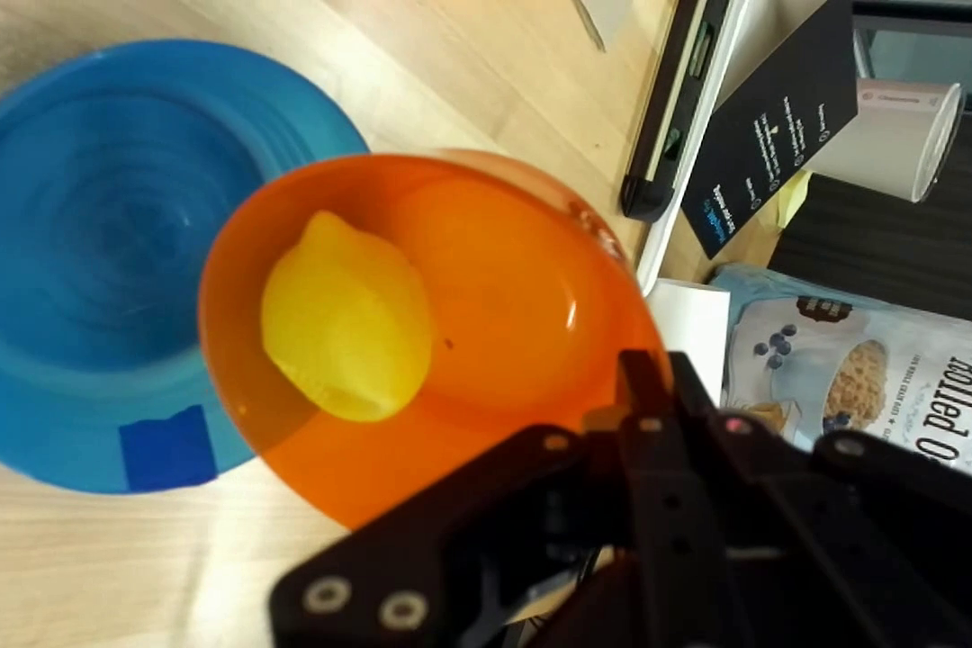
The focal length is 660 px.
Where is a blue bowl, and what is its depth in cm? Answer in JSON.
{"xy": [121, 154], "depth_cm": 18.6}
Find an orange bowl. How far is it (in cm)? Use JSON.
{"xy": [505, 241], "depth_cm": 18.3}
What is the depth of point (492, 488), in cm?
10.4
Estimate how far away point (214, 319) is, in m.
0.17
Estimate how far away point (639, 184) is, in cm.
41.0
